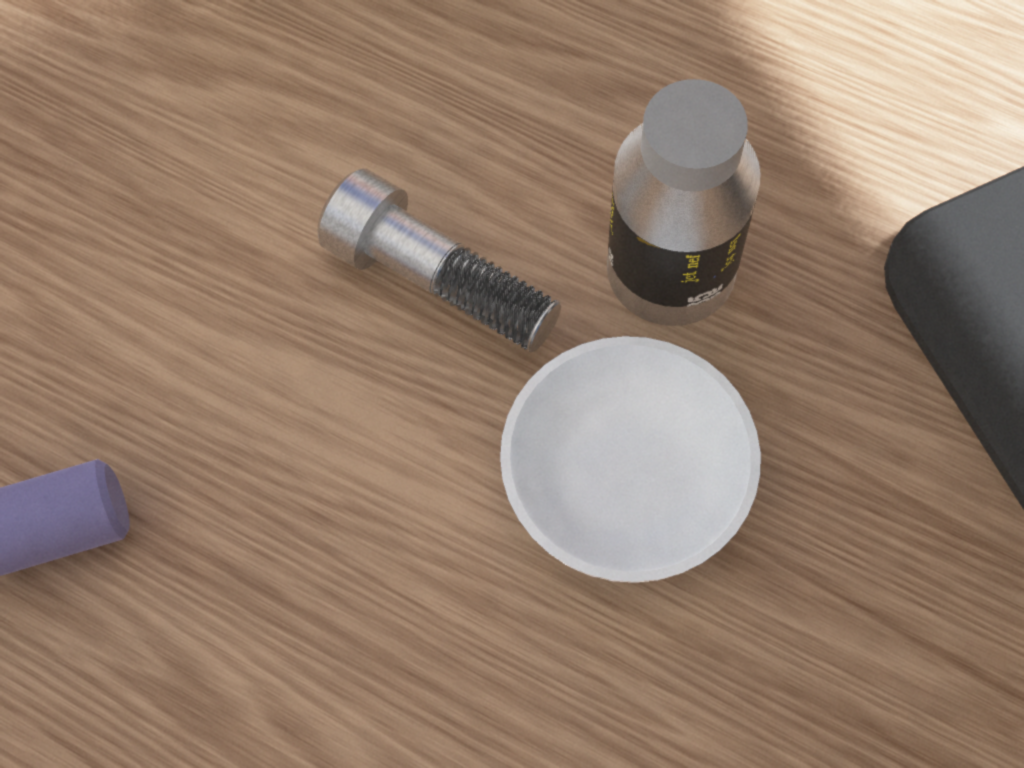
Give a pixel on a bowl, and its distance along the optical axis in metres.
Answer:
(630, 459), 0.481 metres

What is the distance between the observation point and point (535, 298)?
48.4 cm

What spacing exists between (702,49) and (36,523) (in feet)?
0.94

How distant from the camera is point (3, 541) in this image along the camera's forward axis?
17.80 inches

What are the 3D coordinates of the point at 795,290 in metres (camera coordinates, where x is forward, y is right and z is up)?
(0.507, 0.097, 0.032)

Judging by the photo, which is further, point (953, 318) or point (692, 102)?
point (953, 318)

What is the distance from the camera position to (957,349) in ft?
1.59

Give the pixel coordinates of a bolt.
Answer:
(430,258)

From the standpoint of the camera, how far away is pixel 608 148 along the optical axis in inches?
20.87

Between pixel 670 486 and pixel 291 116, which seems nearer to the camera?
pixel 670 486

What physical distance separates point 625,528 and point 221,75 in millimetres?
227

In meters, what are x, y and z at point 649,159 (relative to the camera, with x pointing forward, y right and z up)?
(0.431, 0.040, 0.065)

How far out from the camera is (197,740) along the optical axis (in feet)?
1.49

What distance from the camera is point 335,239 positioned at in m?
0.49

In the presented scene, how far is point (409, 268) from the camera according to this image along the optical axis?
1.611ft

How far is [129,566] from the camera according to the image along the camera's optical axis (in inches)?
18.71

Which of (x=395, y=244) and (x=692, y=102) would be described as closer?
(x=692, y=102)

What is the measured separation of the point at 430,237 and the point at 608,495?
0.10 meters

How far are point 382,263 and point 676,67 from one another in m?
0.14
